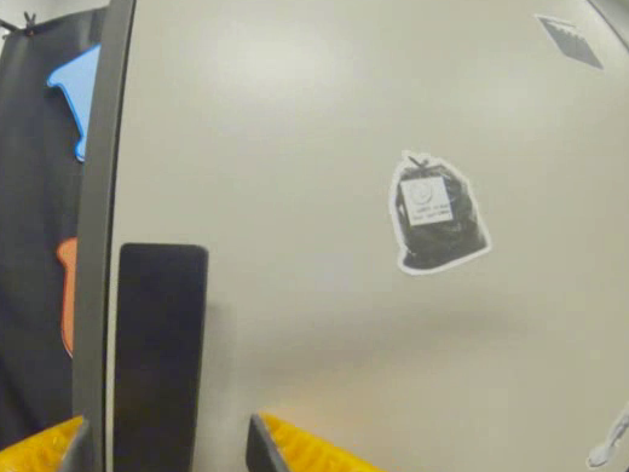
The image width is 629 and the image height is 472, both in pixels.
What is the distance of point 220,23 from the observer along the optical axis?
6.66 inches

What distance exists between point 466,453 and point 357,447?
5.5 centimetres

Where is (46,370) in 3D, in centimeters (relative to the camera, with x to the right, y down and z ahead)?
(-43.3, 26.0, 49.8)

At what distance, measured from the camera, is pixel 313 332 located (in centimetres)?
14.9

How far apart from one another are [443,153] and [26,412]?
0.737m

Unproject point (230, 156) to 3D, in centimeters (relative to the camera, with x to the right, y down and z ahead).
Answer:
(-3.4, -3.8, 15.8)

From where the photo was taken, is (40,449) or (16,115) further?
(16,115)

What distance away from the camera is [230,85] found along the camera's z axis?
6.44 inches

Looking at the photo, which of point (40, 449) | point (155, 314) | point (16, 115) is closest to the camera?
point (40, 449)

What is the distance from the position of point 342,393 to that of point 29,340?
59.8 cm

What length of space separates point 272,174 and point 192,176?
3.4cm

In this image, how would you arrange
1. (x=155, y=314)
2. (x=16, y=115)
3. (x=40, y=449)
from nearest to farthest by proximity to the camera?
(x=40, y=449) → (x=155, y=314) → (x=16, y=115)

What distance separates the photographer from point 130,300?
0.130m

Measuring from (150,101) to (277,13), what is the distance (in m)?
0.084

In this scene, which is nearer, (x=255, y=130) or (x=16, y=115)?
(x=255, y=130)

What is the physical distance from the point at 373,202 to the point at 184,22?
14.0 centimetres

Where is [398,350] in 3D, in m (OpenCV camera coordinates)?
(0.037, 0.049, 0.149)

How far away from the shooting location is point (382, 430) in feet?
0.475

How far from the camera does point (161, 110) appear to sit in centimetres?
16.2

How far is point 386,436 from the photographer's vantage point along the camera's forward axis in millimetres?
144

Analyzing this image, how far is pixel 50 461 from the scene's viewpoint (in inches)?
2.99

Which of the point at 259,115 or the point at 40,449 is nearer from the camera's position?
the point at 40,449

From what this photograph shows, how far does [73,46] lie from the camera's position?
581 millimetres
